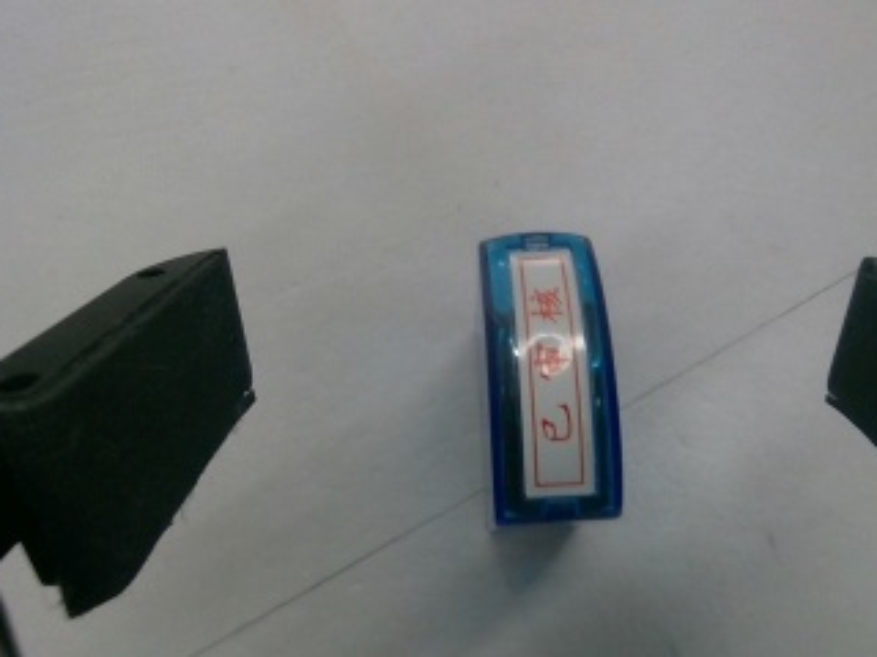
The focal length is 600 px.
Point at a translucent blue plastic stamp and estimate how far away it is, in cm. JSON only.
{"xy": [552, 411], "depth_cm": 8.5}
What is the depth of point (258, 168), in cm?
15.9
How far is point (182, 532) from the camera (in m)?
0.128
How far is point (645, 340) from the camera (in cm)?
14.7
